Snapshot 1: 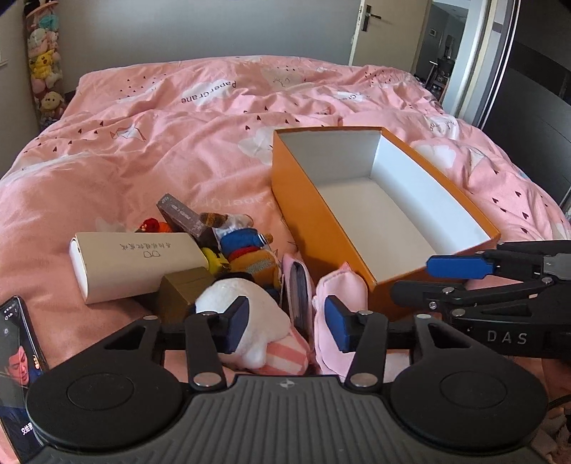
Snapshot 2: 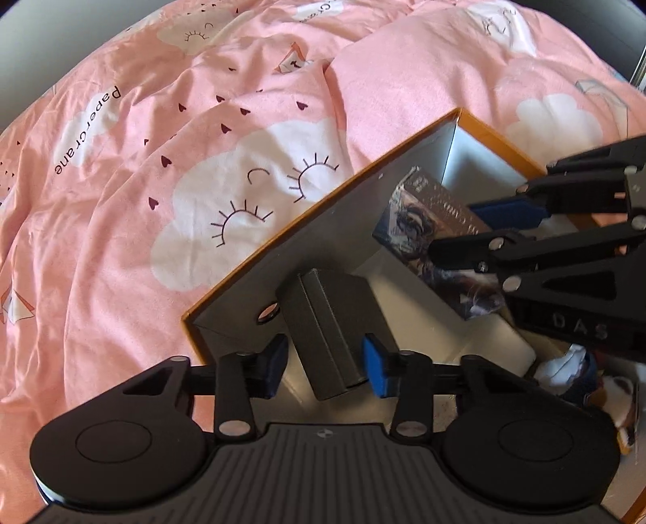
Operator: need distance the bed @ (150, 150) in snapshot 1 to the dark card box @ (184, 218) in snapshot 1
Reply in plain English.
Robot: approx 23 cm
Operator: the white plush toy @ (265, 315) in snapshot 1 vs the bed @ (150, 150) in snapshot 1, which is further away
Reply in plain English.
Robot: The bed, by depth.
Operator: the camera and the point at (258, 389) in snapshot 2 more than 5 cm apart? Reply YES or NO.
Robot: YES
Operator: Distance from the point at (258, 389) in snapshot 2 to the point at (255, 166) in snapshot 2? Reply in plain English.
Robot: ~23 cm
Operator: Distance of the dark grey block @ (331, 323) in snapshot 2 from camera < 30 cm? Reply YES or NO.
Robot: YES
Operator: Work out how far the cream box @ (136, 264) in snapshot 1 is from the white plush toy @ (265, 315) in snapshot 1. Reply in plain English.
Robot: It comes to 12 cm.
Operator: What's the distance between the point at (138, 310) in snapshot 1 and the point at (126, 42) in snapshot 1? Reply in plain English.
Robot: Roughly 190 cm.
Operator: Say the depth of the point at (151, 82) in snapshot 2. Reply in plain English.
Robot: That's 33 cm.
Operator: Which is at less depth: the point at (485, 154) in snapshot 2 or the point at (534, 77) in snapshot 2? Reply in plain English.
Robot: The point at (485, 154) in snapshot 2 is closer.
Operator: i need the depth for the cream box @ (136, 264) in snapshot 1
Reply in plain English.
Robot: Looks like 21 cm.
